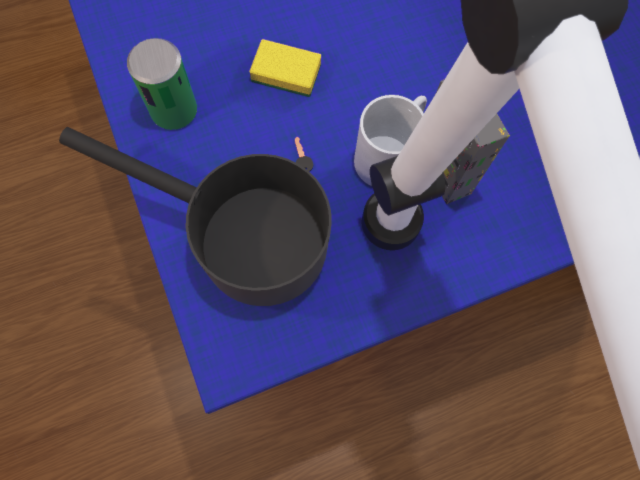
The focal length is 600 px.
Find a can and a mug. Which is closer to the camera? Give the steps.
Can: at (162, 83), depth ≈ 72.6 cm
Mug: at (385, 130), depth ≈ 81.7 cm
Depths: 72.6 < 81.7
Closer: can
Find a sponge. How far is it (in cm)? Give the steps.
Position in the image: (285, 68)
Edge pixels: (254, 59), (316, 76)
Span in the image = √((316 − 254)² + (76 − 59)²) = 64 px
Physical span ≈ 9.3 cm
Depth = focal length × physical span ÷ span in the image = 600 × 9.3 ÷ 64 = 87.2 cm
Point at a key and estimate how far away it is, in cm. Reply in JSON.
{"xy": [302, 157], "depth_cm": 82.1}
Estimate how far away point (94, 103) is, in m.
1.596
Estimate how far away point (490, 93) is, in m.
0.390
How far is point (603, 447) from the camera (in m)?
1.341
